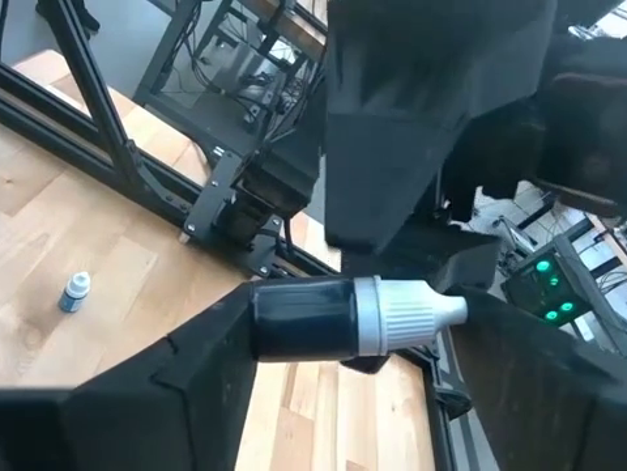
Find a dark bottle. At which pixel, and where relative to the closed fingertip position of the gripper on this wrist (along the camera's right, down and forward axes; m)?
(305, 318), offset (-0.011, 0.000, -0.016)

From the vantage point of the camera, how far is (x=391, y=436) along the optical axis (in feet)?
1.776

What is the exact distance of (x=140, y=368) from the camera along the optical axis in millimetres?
63

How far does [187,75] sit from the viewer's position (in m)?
2.307

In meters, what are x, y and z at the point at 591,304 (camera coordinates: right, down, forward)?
(1.952, 0.483, 2.990)

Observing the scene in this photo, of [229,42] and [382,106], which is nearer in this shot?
[382,106]

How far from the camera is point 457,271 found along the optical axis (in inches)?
5.96

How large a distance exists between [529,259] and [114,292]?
3552 mm

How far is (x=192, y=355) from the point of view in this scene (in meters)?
0.068

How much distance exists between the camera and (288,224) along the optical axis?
0.578 m

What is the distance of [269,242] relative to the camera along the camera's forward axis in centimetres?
60.1

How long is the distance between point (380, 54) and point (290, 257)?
20.25 inches

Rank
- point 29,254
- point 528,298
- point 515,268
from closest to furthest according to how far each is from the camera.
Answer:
point 29,254
point 528,298
point 515,268

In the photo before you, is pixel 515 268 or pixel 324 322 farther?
pixel 515 268

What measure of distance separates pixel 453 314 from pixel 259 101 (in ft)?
8.831

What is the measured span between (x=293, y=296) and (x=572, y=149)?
123mm

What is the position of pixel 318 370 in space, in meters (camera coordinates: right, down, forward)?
(0.006, 0.171, 0.536)

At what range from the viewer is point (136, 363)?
0.065 meters
